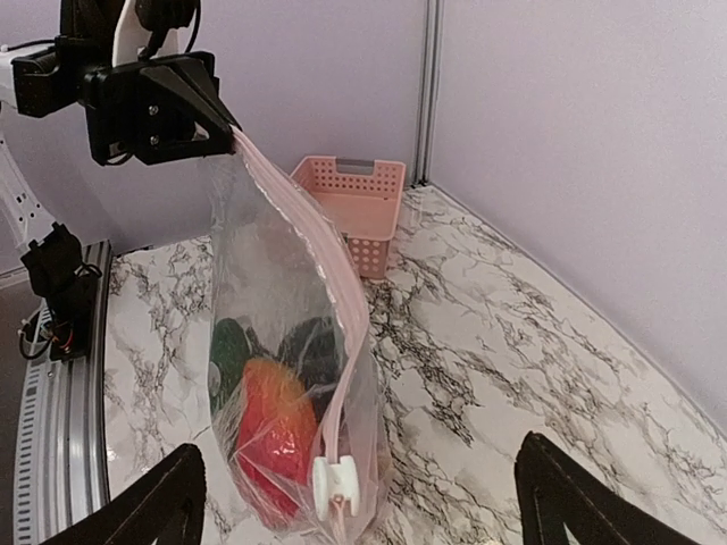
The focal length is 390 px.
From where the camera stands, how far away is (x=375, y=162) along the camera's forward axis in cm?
77.4

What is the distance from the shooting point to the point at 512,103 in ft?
2.06

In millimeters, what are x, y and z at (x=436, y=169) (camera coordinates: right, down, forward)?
(196, -236, 894)

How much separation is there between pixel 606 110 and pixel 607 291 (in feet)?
0.92

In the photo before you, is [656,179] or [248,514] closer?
[248,514]

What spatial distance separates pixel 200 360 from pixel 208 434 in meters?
0.11

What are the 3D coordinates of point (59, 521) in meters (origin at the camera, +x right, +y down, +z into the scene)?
(-0.311, 0.266, 0.271)

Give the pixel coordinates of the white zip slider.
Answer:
(336,486)

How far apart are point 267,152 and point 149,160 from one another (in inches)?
21.81

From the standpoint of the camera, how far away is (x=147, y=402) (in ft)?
1.35

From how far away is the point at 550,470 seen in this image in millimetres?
72

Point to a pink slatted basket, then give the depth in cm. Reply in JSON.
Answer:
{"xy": [350, 204], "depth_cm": 78.6}

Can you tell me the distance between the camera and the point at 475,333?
516 millimetres

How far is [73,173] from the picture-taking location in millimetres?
589

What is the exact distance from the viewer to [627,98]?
1.385 ft

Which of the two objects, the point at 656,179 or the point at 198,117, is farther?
the point at 656,179

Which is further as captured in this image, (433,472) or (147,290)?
(147,290)

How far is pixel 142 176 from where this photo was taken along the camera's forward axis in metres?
0.67

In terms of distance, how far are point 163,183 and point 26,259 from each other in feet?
1.09
